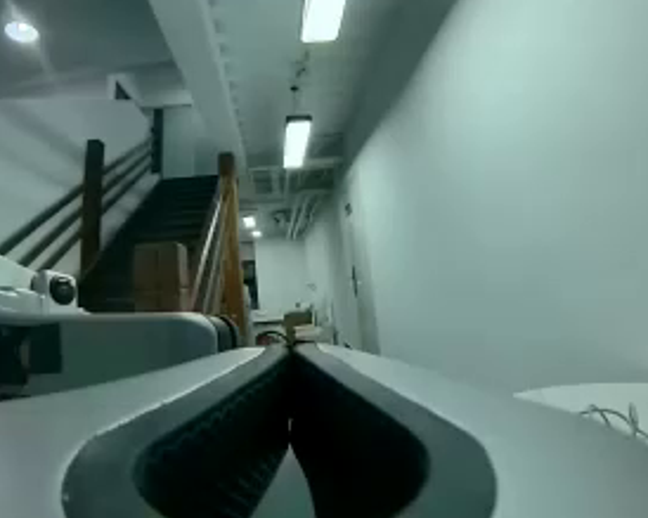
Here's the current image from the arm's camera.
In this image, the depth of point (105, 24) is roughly 1.80 m.
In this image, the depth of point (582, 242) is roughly 0.92 m.
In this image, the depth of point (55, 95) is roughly 2.27 m.
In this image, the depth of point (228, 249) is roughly 3.05 m.
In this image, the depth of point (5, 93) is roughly 1.75 m.
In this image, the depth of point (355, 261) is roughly 3.80 m.
